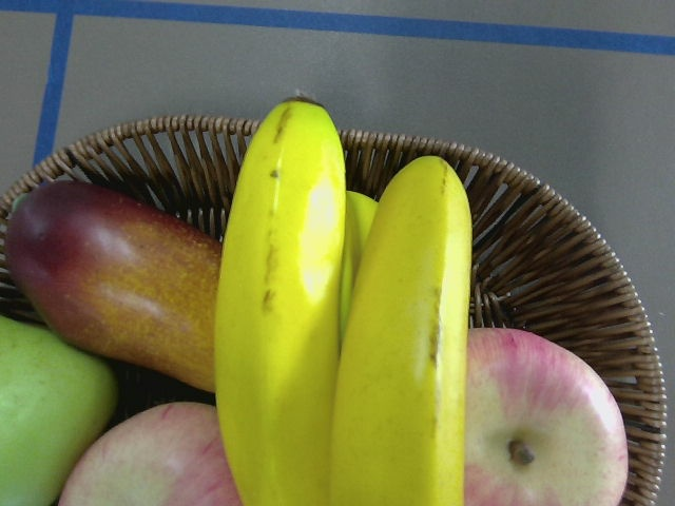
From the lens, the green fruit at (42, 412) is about 7.0 inches away.
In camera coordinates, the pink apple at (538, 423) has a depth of 6.3 inches.
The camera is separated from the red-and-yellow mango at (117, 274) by 7.3 inches.
